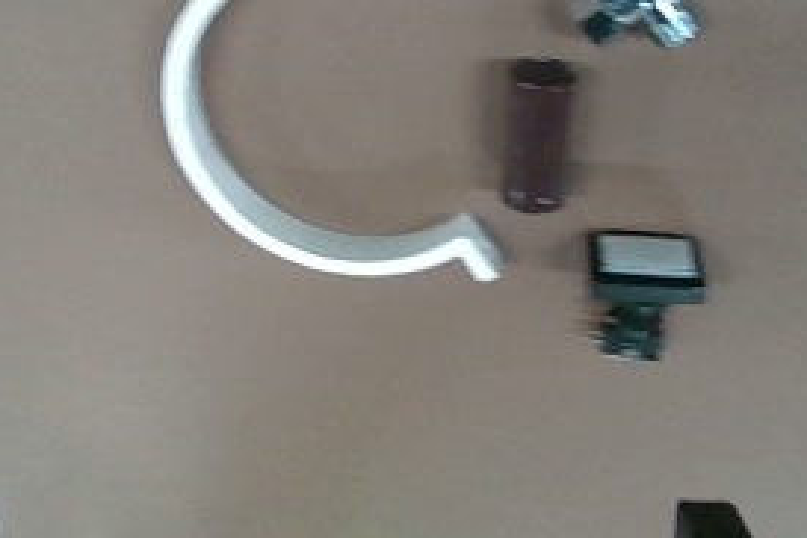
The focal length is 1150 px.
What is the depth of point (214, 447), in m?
0.597
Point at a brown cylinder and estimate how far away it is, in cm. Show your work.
Pixel: (539, 81)
Opposite edges: (531, 212), (545, 59)
Size in pixels = sqrt((545 - 531)**2 + (212 - 59)**2) = 154 px
Actual size ~ 6.6 cm
Depth = focal length * actual size / size in pixels = 1150 * 6.6 / 154 = 49.3 cm
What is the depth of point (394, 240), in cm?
53.0
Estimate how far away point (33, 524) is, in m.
0.630
